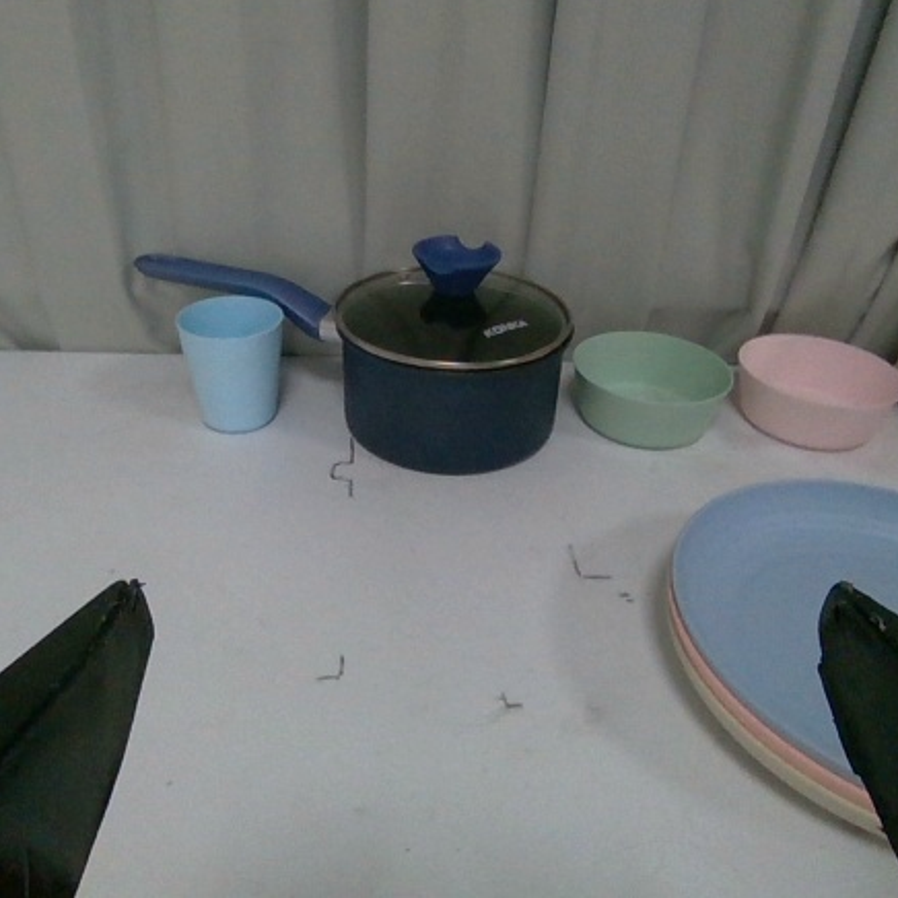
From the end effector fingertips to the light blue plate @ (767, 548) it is 0.44m.
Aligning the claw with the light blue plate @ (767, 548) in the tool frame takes 0.21m right and 0.24m down.
